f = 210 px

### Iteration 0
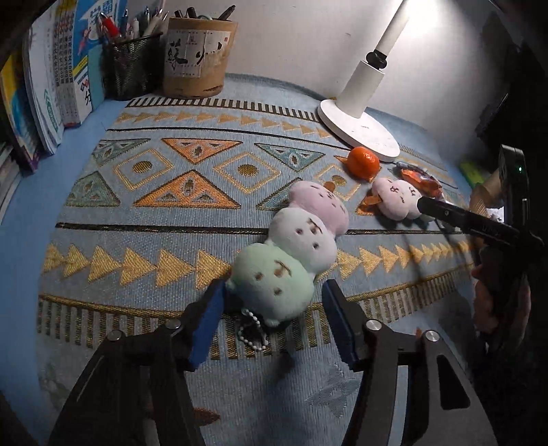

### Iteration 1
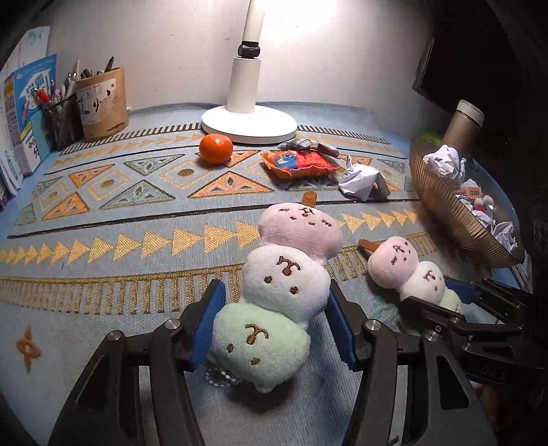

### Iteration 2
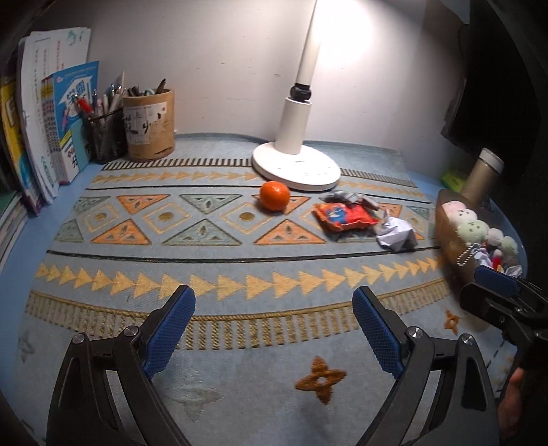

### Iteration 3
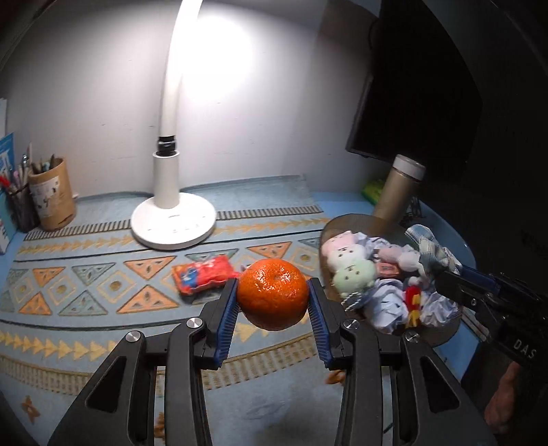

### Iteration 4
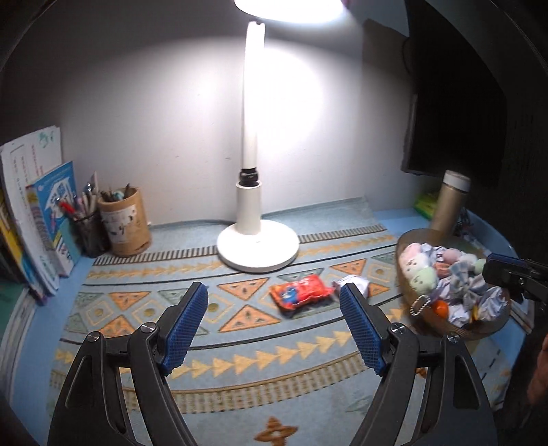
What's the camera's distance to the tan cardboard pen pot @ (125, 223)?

Looks like 0.328 m.

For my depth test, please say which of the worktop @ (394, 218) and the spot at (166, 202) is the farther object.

The worktop @ (394, 218) is the more distant one.

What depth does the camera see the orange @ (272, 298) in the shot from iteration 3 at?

I'd say 0.097 m.

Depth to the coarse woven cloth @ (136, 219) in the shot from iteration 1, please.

Looks like 0.162 m.

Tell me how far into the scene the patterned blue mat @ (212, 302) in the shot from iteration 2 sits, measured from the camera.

0.172 m from the camera.

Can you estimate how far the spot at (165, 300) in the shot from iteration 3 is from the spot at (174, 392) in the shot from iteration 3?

I get 0.220 m.

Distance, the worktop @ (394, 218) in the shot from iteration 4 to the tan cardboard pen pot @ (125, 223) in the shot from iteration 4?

Roughly 0.679 m.

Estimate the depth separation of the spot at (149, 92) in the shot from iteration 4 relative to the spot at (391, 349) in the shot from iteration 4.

0.235 m farther.

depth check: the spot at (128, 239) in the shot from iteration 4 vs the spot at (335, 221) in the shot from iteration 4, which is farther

That's the spot at (335, 221) in the shot from iteration 4.

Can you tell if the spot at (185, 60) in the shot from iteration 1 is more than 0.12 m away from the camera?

yes

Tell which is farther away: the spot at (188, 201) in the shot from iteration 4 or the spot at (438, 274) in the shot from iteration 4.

The spot at (188, 201) in the shot from iteration 4.

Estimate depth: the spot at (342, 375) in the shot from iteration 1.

I'd estimate 0.107 m.

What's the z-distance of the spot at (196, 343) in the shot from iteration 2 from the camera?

Depth: 0.142 m.

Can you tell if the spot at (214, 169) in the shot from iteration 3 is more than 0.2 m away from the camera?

yes

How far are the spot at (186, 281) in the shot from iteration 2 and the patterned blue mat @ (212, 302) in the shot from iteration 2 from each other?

Somewhere around 0.033 m.

